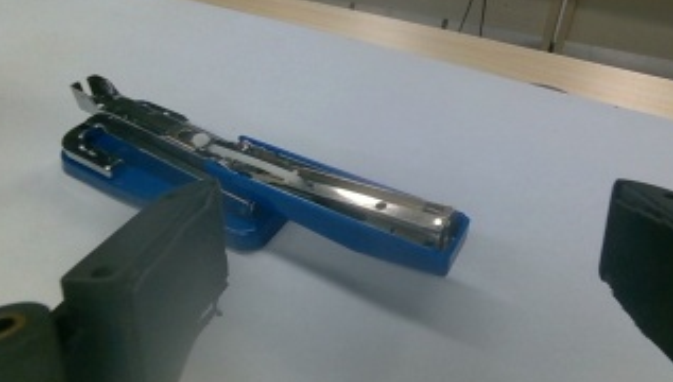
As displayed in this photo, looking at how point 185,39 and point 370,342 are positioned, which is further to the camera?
point 185,39

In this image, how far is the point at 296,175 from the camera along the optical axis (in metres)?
0.195

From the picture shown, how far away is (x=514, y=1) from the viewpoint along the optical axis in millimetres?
1297

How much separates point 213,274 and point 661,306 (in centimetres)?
7.9

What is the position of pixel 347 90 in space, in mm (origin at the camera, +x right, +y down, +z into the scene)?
(7, -68, 307)

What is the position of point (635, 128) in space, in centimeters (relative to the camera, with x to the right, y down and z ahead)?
(18.1, -3.8, 26.3)

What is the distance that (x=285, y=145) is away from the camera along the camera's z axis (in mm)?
265

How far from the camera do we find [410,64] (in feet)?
1.082

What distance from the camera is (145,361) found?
7.0cm

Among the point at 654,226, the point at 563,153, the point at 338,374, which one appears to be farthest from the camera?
the point at 563,153

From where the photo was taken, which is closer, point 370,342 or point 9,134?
point 370,342

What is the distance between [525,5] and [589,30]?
7.68 inches

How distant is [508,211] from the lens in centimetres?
22.0

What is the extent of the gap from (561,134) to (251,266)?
19.1 centimetres

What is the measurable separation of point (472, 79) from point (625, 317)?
0.618 feet

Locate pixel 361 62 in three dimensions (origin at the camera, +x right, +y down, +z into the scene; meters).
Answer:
(0.019, -0.095, 0.336)

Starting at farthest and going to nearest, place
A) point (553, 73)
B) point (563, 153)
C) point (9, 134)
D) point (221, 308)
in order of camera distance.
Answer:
point (553, 73) → point (9, 134) → point (563, 153) → point (221, 308)

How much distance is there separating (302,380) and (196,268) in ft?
0.322

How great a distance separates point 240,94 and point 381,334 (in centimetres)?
19.4

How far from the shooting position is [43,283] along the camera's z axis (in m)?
0.201

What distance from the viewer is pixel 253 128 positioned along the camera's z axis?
0.915 feet

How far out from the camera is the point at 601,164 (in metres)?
0.241
